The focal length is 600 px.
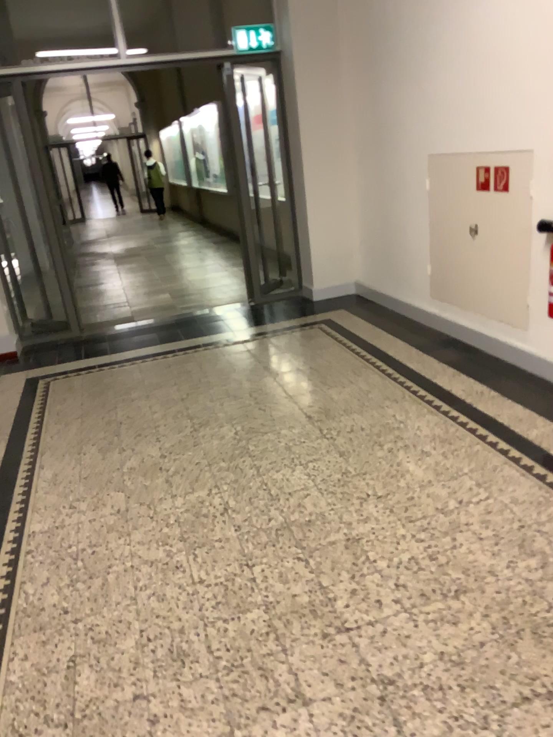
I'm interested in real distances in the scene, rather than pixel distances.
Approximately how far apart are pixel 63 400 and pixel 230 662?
258 centimetres

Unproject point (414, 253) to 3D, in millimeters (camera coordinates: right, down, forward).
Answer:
(1053, -808, 4551)

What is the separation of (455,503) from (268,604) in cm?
86

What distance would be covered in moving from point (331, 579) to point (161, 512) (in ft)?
2.76

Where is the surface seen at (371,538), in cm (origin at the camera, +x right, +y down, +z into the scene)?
(36, 66, 222)

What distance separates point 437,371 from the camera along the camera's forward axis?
3.66 m

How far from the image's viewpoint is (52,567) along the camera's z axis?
7.50 feet

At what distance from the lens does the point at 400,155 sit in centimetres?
446

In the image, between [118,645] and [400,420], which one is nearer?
[118,645]

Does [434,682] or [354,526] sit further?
[354,526]

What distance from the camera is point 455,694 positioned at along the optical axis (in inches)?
62.0

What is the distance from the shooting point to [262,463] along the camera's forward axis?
285 centimetres

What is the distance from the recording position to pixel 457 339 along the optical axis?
13.6 feet

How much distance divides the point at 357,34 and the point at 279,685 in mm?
4796

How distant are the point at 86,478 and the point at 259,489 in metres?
0.88

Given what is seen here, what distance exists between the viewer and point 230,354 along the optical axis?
14.7 ft

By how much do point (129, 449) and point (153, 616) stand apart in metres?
1.28

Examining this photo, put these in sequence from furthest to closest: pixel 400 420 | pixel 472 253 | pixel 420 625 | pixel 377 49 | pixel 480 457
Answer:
pixel 377 49, pixel 472 253, pixel 400 420, pixel 480 457, pixel 420 625

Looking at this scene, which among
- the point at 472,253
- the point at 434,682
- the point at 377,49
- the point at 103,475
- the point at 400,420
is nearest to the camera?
the point at 434,682

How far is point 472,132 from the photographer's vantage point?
3.58 meters

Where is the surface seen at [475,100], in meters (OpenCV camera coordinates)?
(1.17, -1.52, 3.52)

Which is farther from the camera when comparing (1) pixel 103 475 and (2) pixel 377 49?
(2) pixel 377 49

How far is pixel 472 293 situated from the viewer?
155 inches
